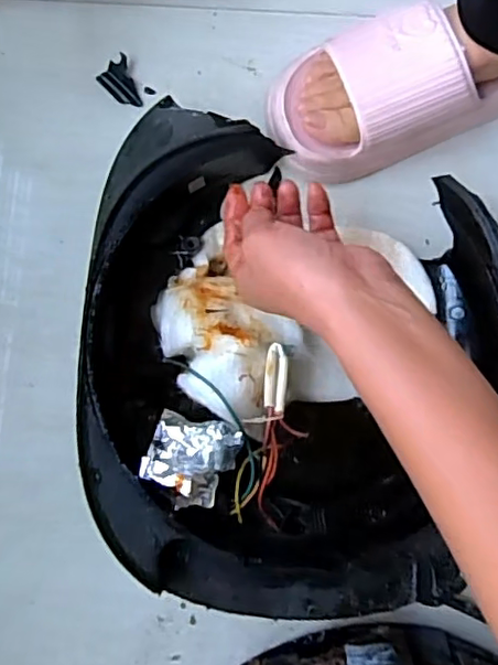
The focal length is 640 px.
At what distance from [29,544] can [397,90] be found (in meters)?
0.43

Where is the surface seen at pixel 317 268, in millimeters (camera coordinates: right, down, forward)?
(34, -36, 323)

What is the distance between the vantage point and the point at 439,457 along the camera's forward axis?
297mm

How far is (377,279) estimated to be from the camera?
12.89 inches

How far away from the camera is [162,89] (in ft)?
1.67

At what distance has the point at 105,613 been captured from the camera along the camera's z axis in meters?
0.50

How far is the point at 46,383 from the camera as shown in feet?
1.64

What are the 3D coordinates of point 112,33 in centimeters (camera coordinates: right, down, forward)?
(-11.7, -25.9, 50.5)

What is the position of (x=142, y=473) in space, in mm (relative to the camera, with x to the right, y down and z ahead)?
(-72, 87, 444)

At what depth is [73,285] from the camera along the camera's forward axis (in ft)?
1.64

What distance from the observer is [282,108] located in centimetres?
47.2

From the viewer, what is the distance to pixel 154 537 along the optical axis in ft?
1.41

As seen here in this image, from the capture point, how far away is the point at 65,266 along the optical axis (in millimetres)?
501

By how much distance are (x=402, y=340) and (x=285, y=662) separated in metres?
0.27
